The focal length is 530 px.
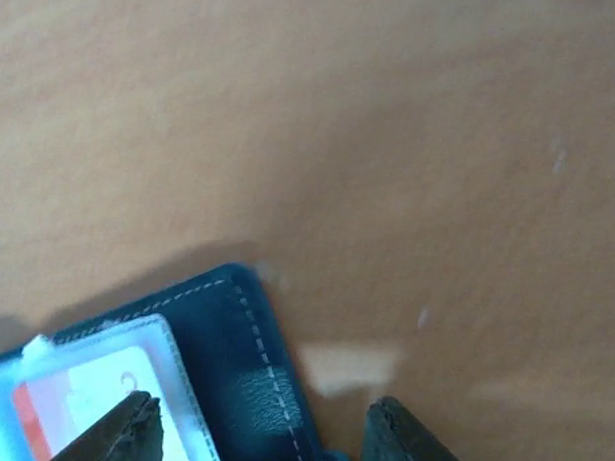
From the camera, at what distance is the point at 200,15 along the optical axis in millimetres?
102

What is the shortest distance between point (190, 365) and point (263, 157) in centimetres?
4.3

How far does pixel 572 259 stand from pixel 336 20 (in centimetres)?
5.4

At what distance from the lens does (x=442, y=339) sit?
91 millimetres

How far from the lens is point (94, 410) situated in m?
0.107

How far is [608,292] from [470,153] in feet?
0.094

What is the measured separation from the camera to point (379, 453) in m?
0.081

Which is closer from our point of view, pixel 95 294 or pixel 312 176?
pixel 312 176

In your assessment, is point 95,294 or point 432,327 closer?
point 432,327

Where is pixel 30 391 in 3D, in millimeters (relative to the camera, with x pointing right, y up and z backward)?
(-65, -38, -117)

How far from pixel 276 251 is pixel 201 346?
0.023m

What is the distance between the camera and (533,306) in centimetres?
8.4

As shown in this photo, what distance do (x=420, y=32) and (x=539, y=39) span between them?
17 millimetres

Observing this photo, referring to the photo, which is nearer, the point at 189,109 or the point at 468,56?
the point at 468,56

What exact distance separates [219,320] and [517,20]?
70 mm

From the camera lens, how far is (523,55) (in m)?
0.080

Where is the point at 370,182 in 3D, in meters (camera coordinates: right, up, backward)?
(0.011, 0.008, -0.092)

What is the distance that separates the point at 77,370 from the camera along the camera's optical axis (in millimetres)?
109

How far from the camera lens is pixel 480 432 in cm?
9.0

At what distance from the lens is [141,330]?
101 mm

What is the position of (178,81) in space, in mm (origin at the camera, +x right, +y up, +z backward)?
(-26, 31, -106)
